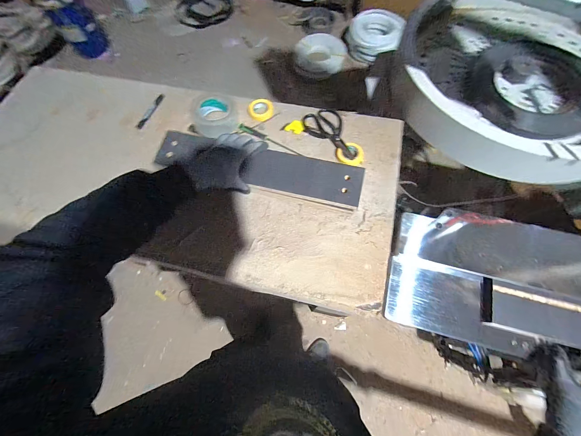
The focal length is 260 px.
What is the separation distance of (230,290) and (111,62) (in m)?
1.90

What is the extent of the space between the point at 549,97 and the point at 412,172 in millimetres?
724

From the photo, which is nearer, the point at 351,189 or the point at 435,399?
the point at 351,189

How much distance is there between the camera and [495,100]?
2.183ft

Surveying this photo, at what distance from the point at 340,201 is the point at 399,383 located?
4.009 ft

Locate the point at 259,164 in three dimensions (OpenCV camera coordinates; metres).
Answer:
(-0.064, -0.110, 0.525)

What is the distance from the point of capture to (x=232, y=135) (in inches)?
21.64

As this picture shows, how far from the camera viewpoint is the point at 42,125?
704mm

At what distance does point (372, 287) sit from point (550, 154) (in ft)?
1.48

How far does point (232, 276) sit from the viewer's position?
557mm

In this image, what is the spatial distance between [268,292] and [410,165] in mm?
1161

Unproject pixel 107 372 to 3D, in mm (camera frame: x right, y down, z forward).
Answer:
(-896, 754, 1249)

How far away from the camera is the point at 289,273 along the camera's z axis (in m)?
0.56

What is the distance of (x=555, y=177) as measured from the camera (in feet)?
2.26

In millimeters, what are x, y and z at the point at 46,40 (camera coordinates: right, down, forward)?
(-1640, -1189, 1716)

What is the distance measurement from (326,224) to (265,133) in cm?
30.2

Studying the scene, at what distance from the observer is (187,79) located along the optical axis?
182.7 centimetres

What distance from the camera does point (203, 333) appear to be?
1.40 metres

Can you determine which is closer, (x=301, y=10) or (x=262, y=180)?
(x=262, y=180)

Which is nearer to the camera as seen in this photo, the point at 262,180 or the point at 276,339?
the point at 262,180

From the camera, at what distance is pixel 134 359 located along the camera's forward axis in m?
1.31

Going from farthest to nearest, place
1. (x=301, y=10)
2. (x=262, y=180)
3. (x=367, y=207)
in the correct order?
(x=301, y=10)
(x=367, y=207)
(x=262, y=180)

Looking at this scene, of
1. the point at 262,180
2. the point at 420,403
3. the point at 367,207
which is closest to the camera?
the point at 262,180
